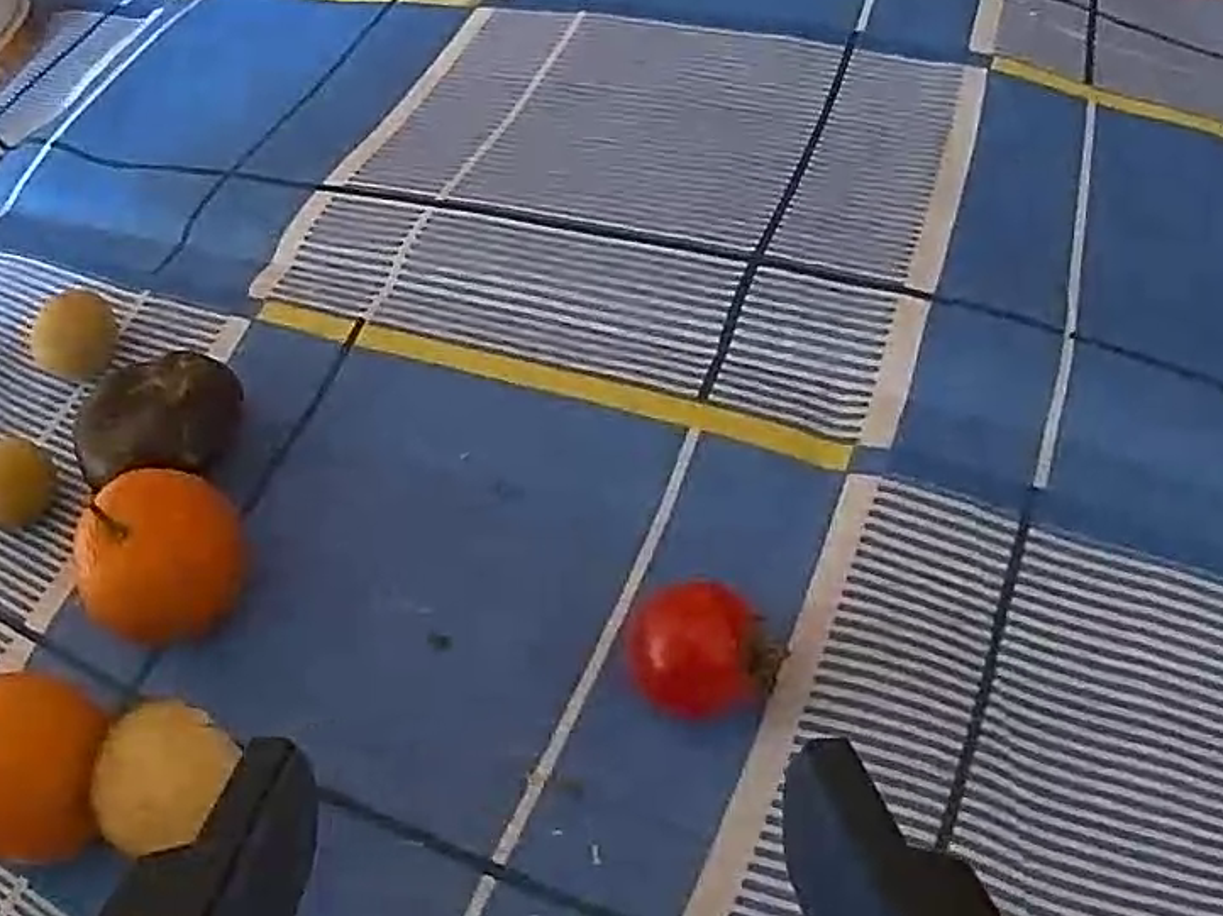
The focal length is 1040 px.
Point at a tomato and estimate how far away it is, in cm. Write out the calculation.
Location: (697, 645)
Edge pixels: (661, 589), (732, 709)
Span in the image = √((732 − 661)² + (709 − 589)²) = 139 px
Physical span ≈ 2.6 cm
Distance = focal length × physical span ÷ span in the image = 1040 × 2.6 ÷ 139 = 19.5 cm
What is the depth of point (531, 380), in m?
0.249
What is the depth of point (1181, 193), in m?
0.242
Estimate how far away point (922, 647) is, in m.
0.192
